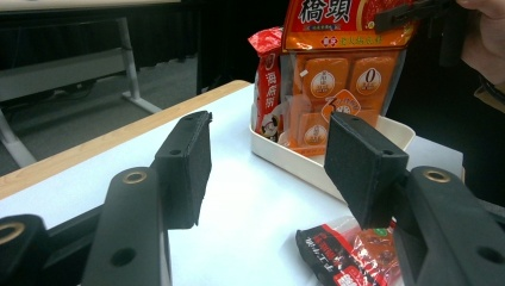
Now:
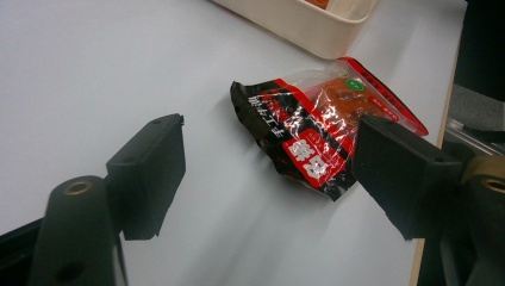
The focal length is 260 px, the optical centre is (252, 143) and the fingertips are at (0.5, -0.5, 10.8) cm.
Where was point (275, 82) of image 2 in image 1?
[322, 227]
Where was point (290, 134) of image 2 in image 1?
[337, 269]
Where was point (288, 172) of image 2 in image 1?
out of view
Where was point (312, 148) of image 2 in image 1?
[355, 281]
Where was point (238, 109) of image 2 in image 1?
[301, 250]
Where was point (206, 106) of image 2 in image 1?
[277, 245]
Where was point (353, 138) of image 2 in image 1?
[384, 275]
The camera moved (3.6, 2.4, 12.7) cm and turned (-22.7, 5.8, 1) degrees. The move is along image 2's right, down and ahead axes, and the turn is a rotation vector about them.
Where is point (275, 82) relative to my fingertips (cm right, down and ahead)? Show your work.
Same point in image 1: (322, 227)
Lens distortion: small
Corrected for the turn = (322, 227) rotated by (22.7, -5.8, -1) degrees = (292, 120)
Parallax in y = 120 - 82 = 38 px
Pixels from centre = 120 - 143 = -23 px
Depth = (focal length * move down - pixels from centre * move ahead) / parallax = (260 * 2.4 - (-23) * 12.7) / 38 = (624 - (-292.1)) / 38 = 916.1 / 38 = 24.1 cm
Right of the camera = (x - centre x) * depth / focal length = (275 - 252) * 24.1 / 260 = 2.1 cm
Down from the camera = (y - centre y) * depth / focal length = (82 - 143) * 24.1 / 260 = -5.7 cm
Offset = (right, down, depth) - fingertips = (2.1, -5.7, 24.1) - (0.5, -0.5, 10.8) = (1.6, -5.2, 13.3) cm
Between the fingers? no
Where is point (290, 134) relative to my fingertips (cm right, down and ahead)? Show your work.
Same point in image 1: (337, 269)
Lens distortion: small, but there's too little parallax to triangulate reliably
Estimated depth: about 20.5 cm
Right of the camera = (x - centre x) * depth / focal length = (290 - 252) * 20.5 / 260 = 3.0 cm
Down from the camera = (y - centre y) * depth / focal length = (134 - 143) * 20.5 / 260 = -0.7 cm
Offset = (right, down, depth) - fingertips = (3.0, -0.7, 20.5) - (0.5, -0.5, 10.8) = (2.5, -0.2, 9.7) cm
Between the fingers? no
